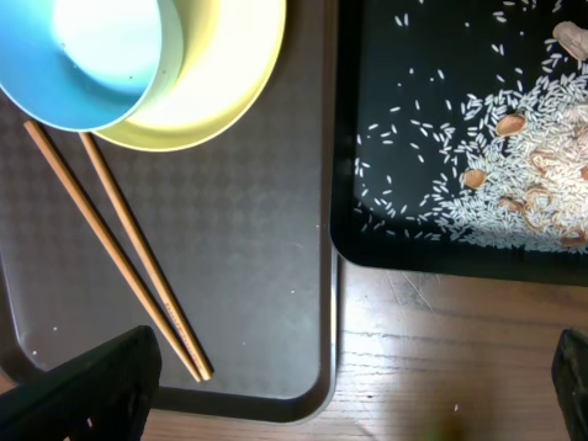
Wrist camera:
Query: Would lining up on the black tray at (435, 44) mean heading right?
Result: Yes.
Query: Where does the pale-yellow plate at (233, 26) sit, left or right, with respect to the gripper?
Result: left
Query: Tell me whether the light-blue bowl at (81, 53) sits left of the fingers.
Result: Yes.
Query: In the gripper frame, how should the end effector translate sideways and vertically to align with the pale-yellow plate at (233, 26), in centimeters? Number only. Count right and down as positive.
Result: (-8, -8)
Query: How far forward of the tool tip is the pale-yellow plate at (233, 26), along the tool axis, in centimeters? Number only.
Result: 22
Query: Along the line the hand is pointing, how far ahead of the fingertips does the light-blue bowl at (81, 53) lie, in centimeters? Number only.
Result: 23
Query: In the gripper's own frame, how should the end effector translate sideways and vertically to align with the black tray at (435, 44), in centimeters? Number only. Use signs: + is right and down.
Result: (5, -7)
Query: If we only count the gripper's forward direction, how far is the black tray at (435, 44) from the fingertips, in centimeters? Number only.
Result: 21
